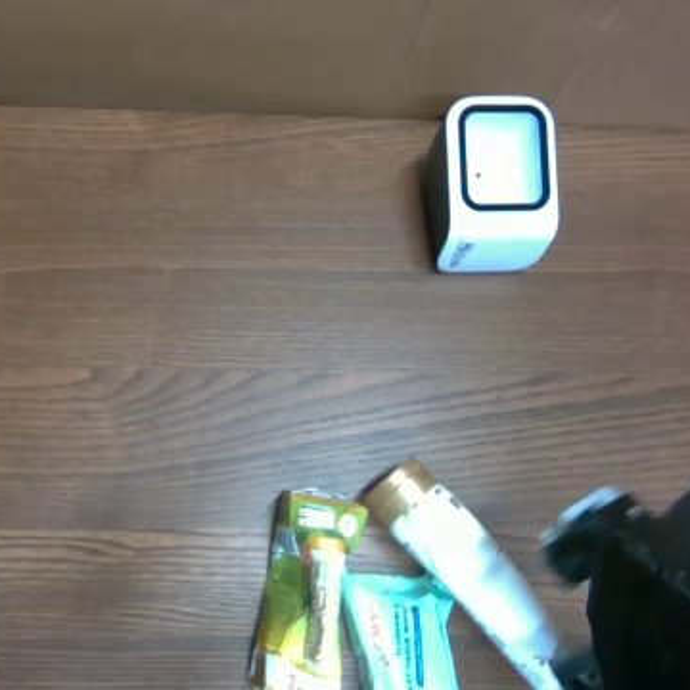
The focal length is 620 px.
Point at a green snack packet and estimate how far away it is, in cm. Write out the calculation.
Position in the image: (321, 520)
Edges: (264, 587), (340, 598)
Size in pixels = √((340 − 264)² + (598 − 587)²) = 77 px
Actual size ≈ 5.2 cm
Distance = focal length × actual size ÷ size in pixels = 620 × 5.2 ÷ 77 = 41.9 cm
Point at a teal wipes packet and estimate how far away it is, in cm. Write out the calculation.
Position in the image: (397, 606)
Edges: (349, 631), (445, 631)
Size in pixels = 445 − 349 = 96 px
Actual size ≈ 6.3 cm
Distance = focal length × actual size ÷ size in pixels = 620 × 6.3 ÷ 96 = 40.7 cm
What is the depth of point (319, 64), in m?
0.54
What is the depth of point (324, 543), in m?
0.42
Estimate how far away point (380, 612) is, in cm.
41.1
